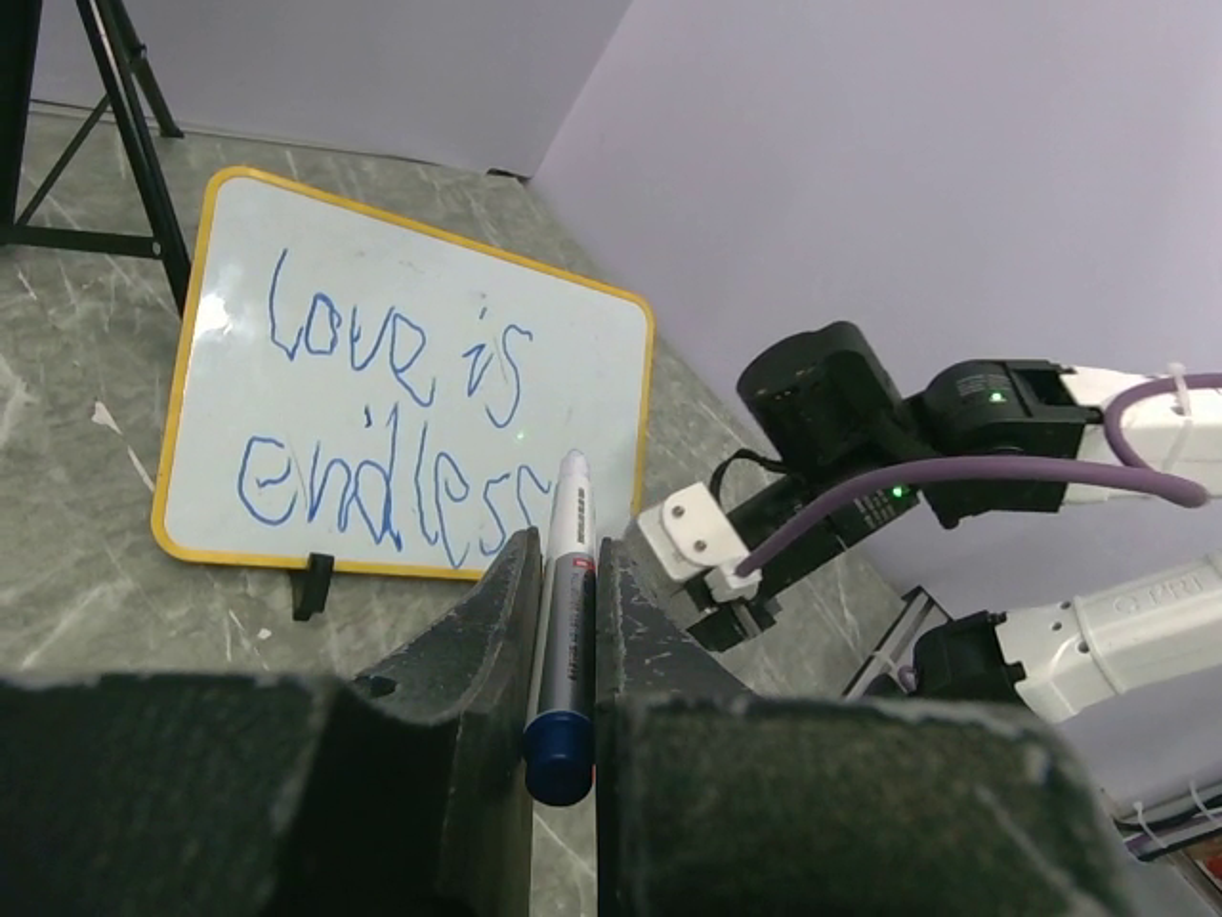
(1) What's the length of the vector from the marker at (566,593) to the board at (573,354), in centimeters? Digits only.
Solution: 40.2
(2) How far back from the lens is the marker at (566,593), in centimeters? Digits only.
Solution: 12.8
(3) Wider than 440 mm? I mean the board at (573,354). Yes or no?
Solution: No.
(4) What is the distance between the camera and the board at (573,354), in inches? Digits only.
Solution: 20.4
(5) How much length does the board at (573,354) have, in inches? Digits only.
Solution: 11.9
